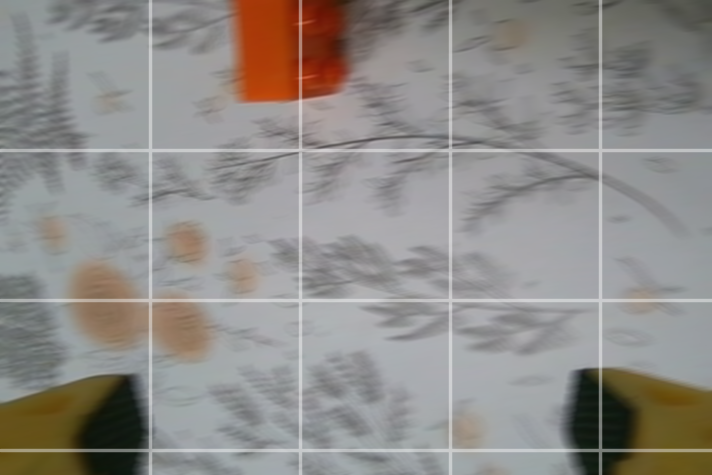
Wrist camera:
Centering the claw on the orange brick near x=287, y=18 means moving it 0.7 inches to the left and 1.4 inches up.
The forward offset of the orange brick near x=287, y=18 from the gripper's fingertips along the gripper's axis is 4.3 inches.
